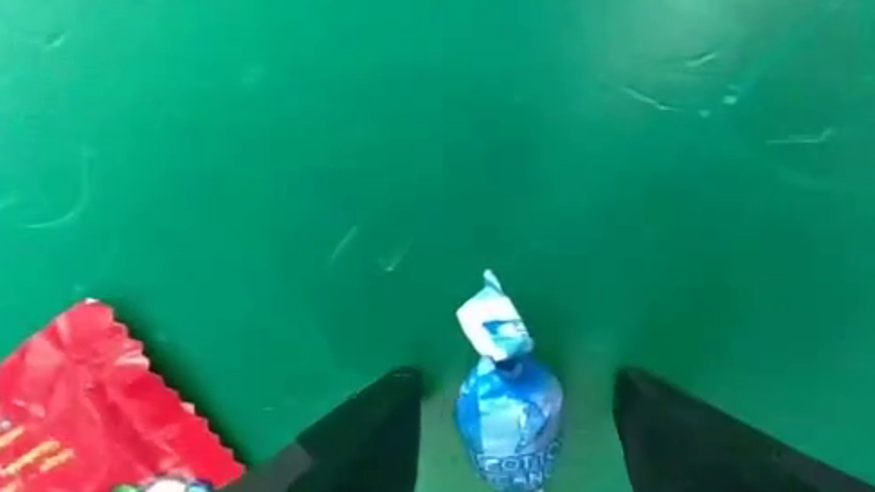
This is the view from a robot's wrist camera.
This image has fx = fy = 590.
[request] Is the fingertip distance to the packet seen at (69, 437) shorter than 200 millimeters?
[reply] yes
